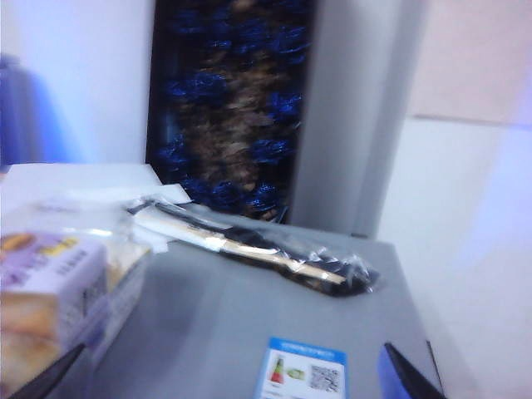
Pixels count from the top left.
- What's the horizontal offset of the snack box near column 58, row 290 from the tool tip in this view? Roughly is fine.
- About 7 centimetres left.
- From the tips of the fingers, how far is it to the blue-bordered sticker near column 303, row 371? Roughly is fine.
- About 13 centimetres from the blue-bordered sticker near column 303, row 371.
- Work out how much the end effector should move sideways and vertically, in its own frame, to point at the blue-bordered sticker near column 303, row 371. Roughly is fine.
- It's 3 centimetres right and 11 centimetres down in the gripper's frame.
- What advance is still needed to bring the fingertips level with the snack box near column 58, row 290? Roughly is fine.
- Around 4 centimetres to go.
